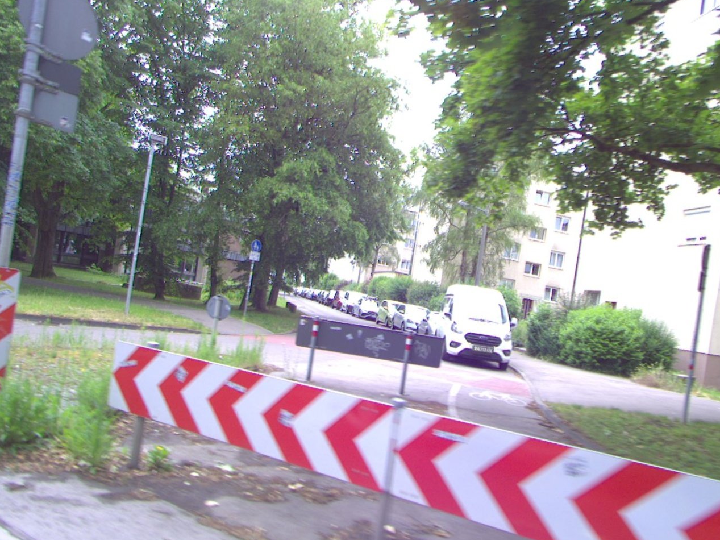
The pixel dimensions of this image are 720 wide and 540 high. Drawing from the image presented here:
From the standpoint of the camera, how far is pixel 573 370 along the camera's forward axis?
17.8 meters

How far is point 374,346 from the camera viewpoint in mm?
9475

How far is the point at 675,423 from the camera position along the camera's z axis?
859 centimetres

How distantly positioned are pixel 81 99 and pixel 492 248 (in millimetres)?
42430

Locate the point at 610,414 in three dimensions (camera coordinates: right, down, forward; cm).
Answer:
(410, 226, 881)

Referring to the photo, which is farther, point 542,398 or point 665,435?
point 542,398

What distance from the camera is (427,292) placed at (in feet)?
124

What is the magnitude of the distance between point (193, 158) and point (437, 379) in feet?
51.5

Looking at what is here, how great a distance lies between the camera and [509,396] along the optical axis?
10.9 meters

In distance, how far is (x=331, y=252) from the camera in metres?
21.2

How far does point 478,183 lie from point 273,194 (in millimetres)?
13964

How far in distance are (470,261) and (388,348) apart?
28.7 metres

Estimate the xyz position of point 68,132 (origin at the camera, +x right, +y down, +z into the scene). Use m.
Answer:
(-2.48, -1.13, 5.05)

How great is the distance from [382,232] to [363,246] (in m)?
7.25

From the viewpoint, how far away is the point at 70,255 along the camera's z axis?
155ft

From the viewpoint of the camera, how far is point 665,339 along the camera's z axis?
60.3 feet

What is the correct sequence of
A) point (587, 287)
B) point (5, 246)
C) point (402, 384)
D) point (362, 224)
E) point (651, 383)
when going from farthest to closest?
1. point (587, 287)
2. point (362, 224)
3. point (5, 246)
4. point (651, 383)
5. point (402, 384)

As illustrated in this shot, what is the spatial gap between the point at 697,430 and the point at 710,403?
534 cm

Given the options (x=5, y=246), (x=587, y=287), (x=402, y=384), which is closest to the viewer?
(x=402, y=384)

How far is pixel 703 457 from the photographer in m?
6.27

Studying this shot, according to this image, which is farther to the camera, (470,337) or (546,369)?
(546,369)

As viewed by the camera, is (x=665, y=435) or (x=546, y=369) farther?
(x=546, y=369)

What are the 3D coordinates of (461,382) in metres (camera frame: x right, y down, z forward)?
(2.23, 2.36, 12.05)
